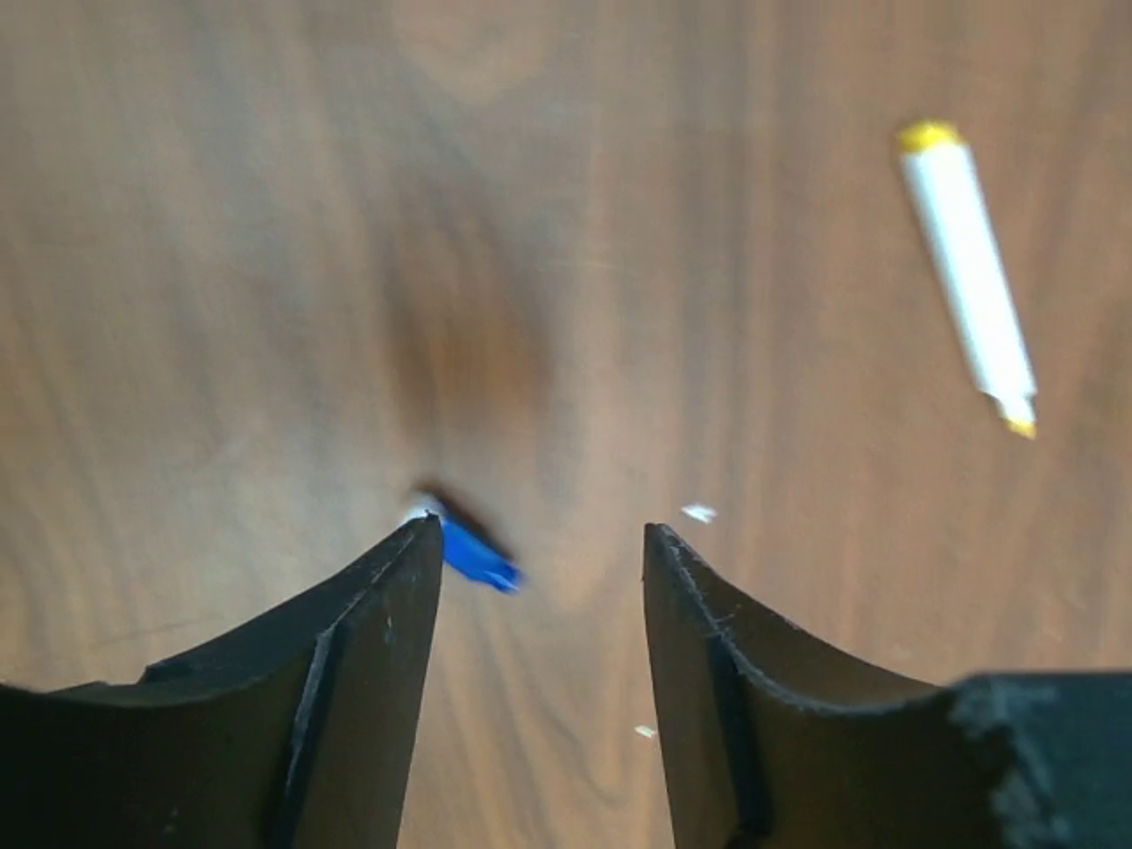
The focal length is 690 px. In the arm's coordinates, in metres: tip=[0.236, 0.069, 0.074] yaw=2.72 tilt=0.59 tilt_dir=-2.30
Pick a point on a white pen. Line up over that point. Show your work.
White pen: at (941, 175)
Going straight down, the gripper lands at: (504, 452)
Error right in the image ≈ 0.131 m
Error up in the image ≈ 0.082 m
Image right, in the arm's axes = (cos(yaw), sin(yaw)) = (cos(2.72), sin(2.72)) = (-0.912, 0.409)
Image up, in the arm's axes = (-sin(yaw), cos(yaw)) = (-0.409, -0.912)
Move = error right × image right + error up × image up = 0.131 × (-0.912, 0.409) + 0.082 × (-0.409, -0.912) = (-0.153, -0.021) m
Target = tip + move = (0.236, 0.069) + (-0.153, -0.021) = (0.083, 0.048) m
Length of the move = √((-0.153)² + (-0.021)²) = 0.154 m
Lined up before moving (within 0.02 m)? 0.154 ≥ 0.02, so no
